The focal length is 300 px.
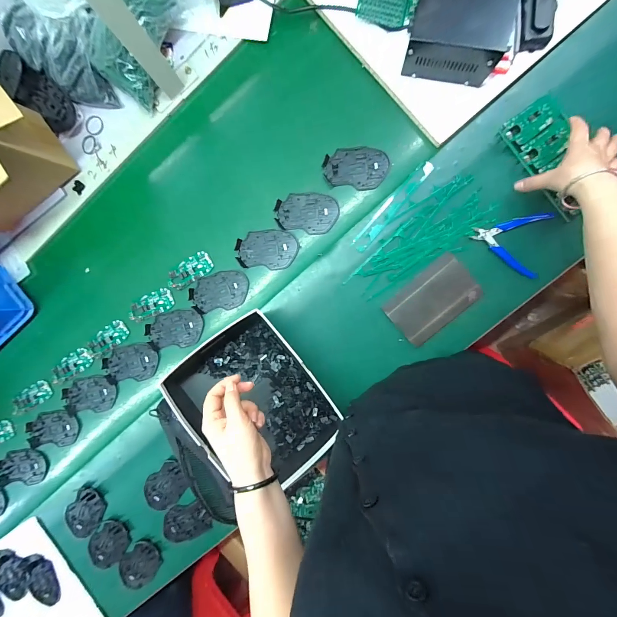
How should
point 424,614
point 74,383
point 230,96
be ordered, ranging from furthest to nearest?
point 74,383, point 230,96, point 424,614

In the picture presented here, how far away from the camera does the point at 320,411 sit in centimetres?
53.0

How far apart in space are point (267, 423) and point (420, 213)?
46.4cm

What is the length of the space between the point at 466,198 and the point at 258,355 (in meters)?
0.460

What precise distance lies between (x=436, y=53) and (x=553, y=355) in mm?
880

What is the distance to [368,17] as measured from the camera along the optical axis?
49.3cm

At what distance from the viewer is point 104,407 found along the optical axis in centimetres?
62.2

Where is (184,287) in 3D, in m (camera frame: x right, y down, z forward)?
(-0.244, -0.042, 0.583)

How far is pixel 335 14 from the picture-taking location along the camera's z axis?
0.506 meters

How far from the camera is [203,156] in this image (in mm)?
597

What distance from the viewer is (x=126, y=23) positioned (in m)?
0.421

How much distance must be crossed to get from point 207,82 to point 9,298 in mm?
578

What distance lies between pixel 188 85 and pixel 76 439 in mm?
755

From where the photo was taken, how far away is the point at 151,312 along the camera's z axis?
59.5 centimetres

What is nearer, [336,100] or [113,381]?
[336,100]

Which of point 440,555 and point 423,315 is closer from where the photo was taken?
point 440,555

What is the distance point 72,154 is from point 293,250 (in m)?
0.489

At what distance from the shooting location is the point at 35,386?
2.074 feet

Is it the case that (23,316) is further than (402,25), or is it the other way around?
(23,316)

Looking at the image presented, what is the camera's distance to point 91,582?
0.645 m

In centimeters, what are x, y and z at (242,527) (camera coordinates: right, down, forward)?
(-7.4, 24.5, 33.2)

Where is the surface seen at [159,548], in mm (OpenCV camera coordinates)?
(-315, 508, 627)

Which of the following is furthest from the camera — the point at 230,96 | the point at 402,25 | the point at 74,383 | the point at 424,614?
the point at 74,383
